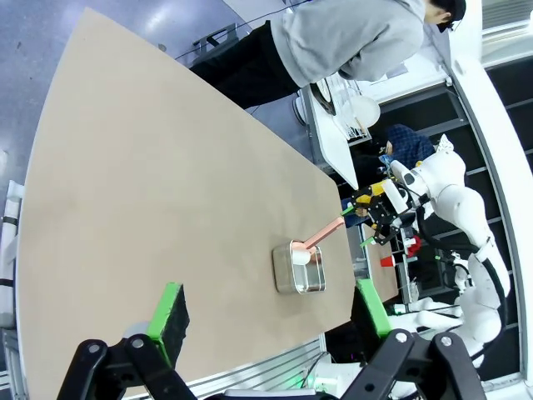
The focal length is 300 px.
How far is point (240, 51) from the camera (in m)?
1.112
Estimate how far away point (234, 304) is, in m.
0.528
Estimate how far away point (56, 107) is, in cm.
31.6
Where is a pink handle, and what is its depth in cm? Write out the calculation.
Position in the image: (325, 232)
Endpoints: (305, 247), (343, 219)
Apparent span = √((343 − 305)² + (247 − 219)²) = 47 px
Real span ≈ 11.6 cm
Depth = focal length × real span / apparent span = 300 × 11.6 / 47 = 74.0 cm
